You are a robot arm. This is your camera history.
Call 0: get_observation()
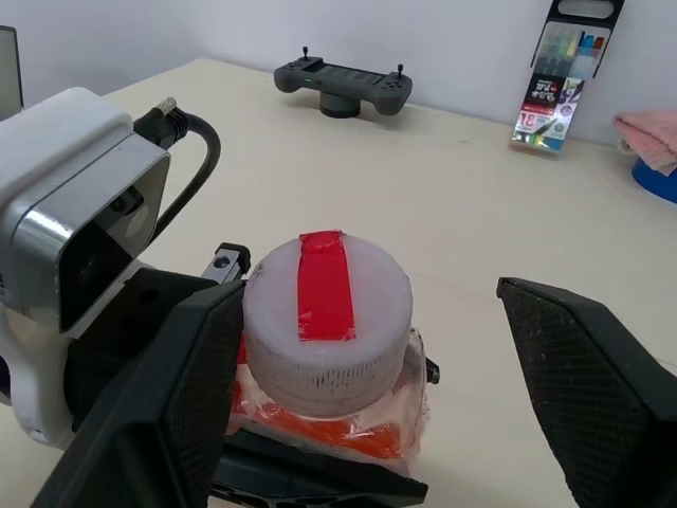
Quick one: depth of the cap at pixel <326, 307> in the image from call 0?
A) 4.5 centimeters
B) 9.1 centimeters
B
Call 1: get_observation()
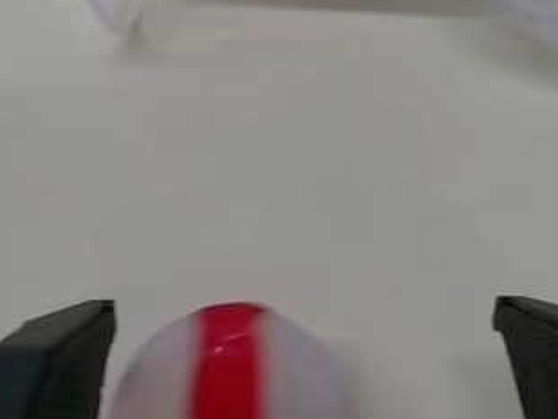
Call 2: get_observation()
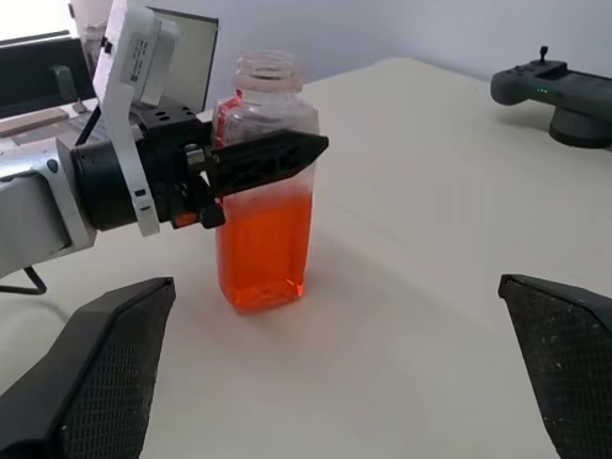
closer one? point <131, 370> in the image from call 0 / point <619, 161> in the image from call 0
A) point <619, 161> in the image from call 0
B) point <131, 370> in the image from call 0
B
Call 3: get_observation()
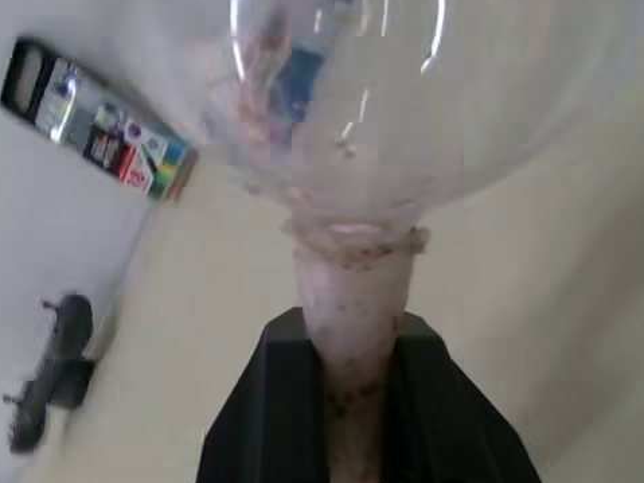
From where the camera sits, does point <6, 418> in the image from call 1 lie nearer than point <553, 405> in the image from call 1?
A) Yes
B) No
A
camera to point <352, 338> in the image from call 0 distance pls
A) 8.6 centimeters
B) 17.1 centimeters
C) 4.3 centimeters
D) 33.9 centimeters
A
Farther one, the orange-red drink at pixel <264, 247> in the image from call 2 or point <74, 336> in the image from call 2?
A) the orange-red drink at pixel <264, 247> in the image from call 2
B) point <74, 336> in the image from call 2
A
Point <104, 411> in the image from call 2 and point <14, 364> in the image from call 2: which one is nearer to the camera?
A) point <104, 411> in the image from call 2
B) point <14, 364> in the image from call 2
A
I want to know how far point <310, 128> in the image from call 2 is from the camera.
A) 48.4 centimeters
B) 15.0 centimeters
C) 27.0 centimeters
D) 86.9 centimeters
C
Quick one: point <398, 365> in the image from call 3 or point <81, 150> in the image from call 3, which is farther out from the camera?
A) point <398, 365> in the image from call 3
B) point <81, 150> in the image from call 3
B
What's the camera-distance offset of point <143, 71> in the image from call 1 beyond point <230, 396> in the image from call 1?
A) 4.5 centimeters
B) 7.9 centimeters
B
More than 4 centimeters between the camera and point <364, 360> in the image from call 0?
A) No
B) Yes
B
